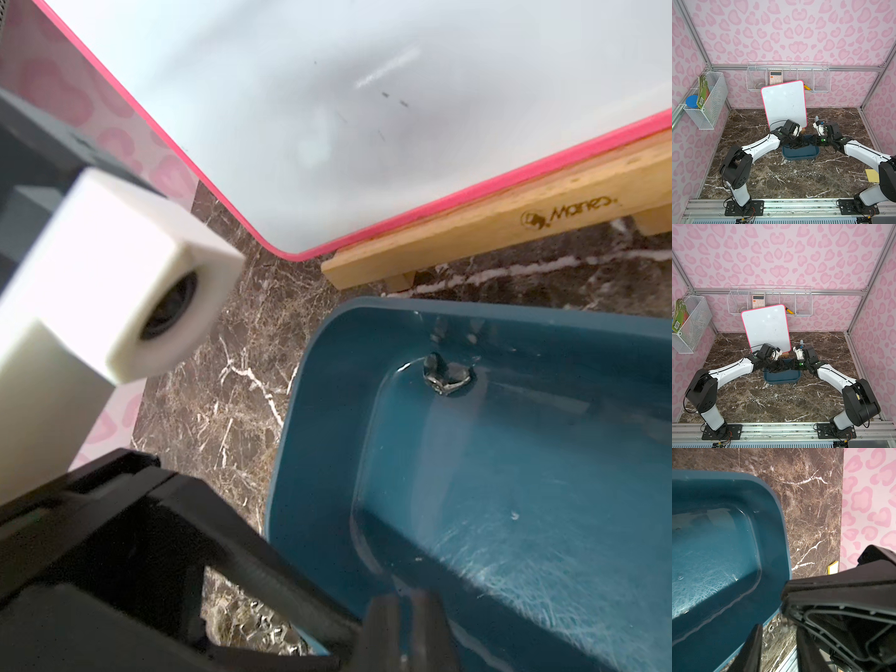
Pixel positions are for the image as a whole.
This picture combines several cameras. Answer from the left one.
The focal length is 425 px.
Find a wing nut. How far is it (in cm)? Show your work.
Position in the image: (444, 375)
Edges: (423, 366), (465, 386)
Span in pixels = sqrt((465 - 423)^2 + (386 - 366)^2) = 47 px
Actual span: about 2.9 cm
Depth = focal length * actual span / span in pixels = 425 * 2.9 / 47 = 26.2 cm
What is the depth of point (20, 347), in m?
0.07
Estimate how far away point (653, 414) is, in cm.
18.2
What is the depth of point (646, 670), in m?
0.17
